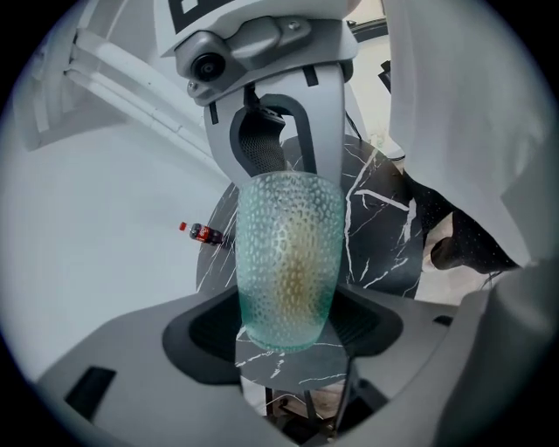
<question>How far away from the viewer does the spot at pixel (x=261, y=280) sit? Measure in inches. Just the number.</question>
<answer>2.4</answer>
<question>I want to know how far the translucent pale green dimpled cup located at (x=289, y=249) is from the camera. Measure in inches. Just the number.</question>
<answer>2.3</answer>
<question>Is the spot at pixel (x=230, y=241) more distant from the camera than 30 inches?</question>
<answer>no</answer>
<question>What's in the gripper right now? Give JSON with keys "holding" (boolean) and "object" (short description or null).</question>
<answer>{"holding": true, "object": "translucent pale green cup with a dimpled texture"}</answer>
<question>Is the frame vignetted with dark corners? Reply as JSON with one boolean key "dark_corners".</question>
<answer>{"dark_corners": true}</answer>
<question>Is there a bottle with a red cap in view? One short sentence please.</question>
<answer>Yes, there's a small dark bottle with a red cap on the left.</answer>
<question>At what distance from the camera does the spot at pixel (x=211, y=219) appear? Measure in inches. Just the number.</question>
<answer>25.1</answer>
